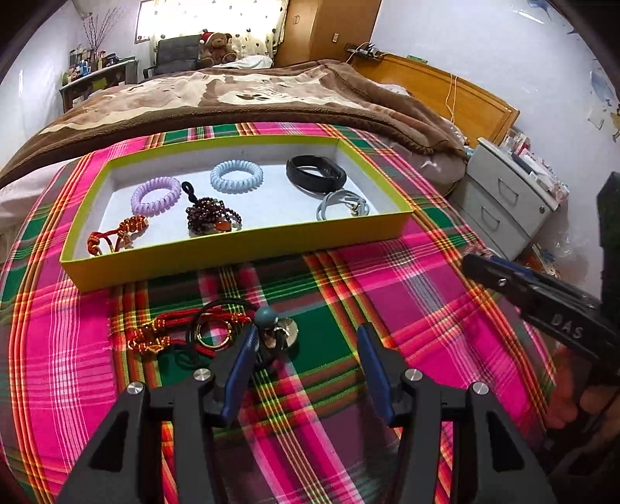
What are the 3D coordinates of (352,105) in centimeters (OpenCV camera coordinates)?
(20.3, -71.5, 86.7)

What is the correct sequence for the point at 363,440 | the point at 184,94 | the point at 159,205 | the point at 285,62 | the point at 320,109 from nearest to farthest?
the point at 363,440
the point at 159,205
the point at 320,109
the point at 184,94
the point at 285,62

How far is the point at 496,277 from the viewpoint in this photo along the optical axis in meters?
0.119

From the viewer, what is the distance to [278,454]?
0.092 meters

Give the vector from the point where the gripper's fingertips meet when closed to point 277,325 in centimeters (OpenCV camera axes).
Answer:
(-1.6, -0.2, 0.0)

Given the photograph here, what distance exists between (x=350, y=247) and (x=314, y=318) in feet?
0.235

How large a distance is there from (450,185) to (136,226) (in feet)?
3.200

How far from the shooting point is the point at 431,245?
217mm

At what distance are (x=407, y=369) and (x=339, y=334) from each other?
0.067 metres

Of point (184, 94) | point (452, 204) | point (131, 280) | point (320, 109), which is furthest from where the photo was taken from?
point (452, 204)

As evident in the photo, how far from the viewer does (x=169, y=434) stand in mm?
85

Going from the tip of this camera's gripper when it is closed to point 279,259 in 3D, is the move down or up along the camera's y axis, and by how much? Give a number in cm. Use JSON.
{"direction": "up", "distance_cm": 4.0}

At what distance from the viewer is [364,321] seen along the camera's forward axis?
0.494ft

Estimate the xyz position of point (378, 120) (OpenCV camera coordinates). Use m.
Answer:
(0.194, -0.394, 0.534)

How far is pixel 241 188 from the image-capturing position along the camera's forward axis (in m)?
0.206

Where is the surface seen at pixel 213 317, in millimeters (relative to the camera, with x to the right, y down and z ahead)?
(-54, 30, 130)

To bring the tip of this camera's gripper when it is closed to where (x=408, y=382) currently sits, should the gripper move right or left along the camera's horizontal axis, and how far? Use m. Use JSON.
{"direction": "right", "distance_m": 0.036}

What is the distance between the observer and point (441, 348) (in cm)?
14.7

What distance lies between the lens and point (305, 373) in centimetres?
12.4

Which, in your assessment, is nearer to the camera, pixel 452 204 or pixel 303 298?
pixel 303 298

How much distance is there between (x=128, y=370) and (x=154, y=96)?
1.015 metres

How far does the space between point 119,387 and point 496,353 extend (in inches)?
11.03

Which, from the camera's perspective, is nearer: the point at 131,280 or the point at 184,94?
the point at 131,280

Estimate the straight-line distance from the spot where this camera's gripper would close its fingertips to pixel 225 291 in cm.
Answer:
5.6

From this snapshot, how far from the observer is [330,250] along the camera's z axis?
0.185m

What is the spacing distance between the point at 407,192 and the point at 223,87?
991 millimetres

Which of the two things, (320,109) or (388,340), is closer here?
(388,340)
